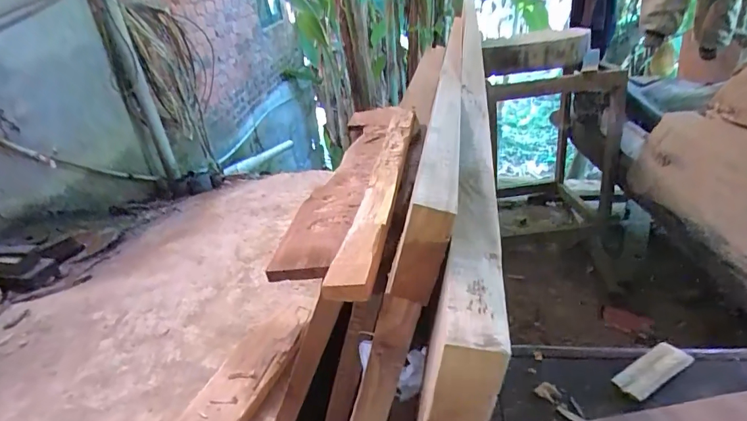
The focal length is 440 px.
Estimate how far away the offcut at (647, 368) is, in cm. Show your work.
Endpoints: (623, 392), (680, 349)
True size ≈ 5.5 cm
Size in pixels = √((680 − 623)² + (392 − 349)²) = 71 px
Distance from the camera = focal length × true size / size in pixels = 440 × 5.5 / 71 = 34.1 cm
